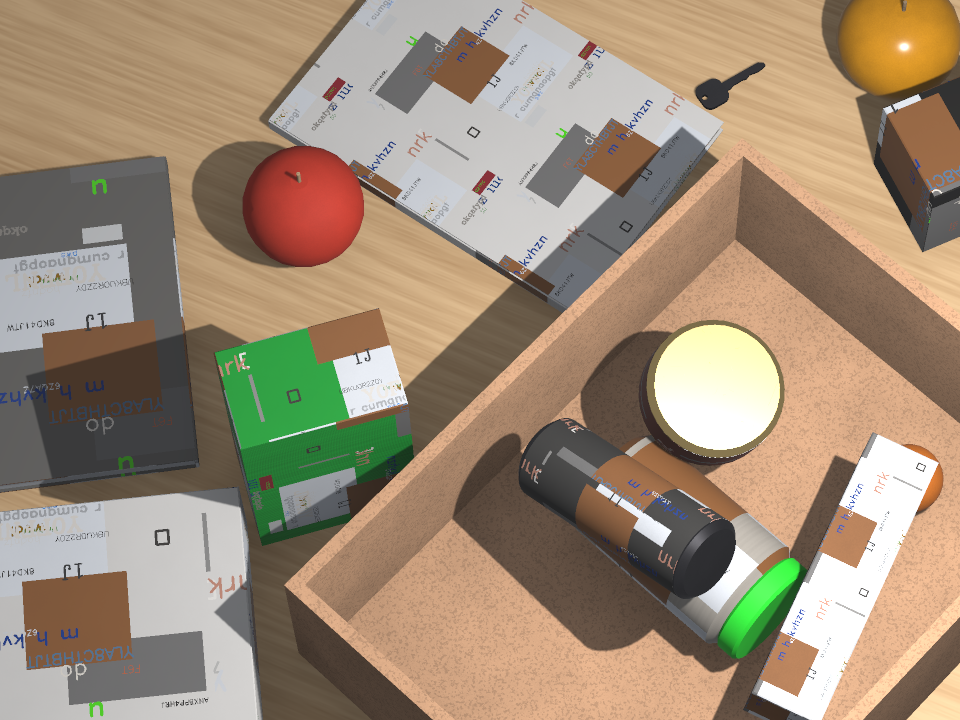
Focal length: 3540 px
how far away is the can near [627, 508] from the camera in this shot
6.8 ft

Please tell me the depth of the box near [842, 583] as seen from the camera.
6.8 ft

Less than 3.3 ft between the lens and the key near [720, 89]? (Y/N)
N

depth from camera for the book near [500, 134]
7.6 ft

I'd like the distance from the camera to the surface at [935, 659].
6.8 ft

